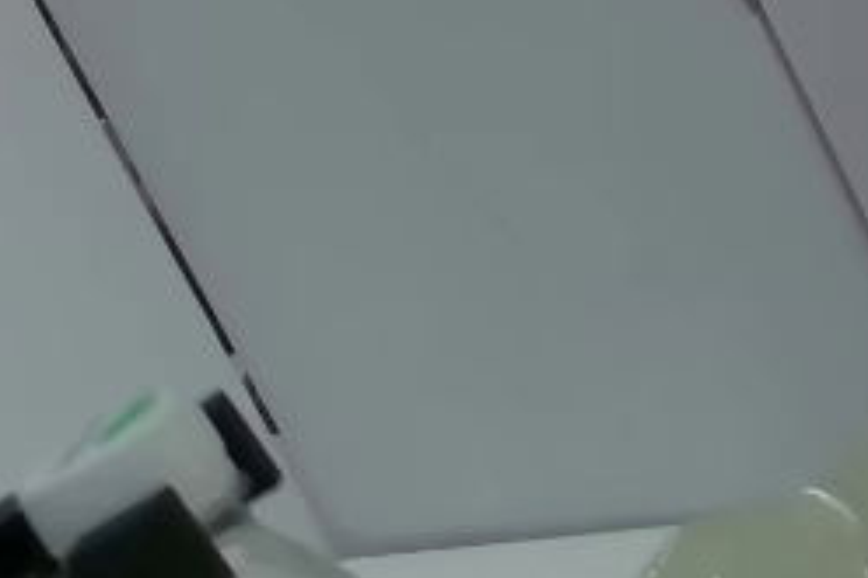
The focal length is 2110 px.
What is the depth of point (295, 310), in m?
0.903
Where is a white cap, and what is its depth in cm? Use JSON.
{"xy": [155, 443], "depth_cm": 34.4}
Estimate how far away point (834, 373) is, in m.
0.664
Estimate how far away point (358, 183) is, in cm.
82.0
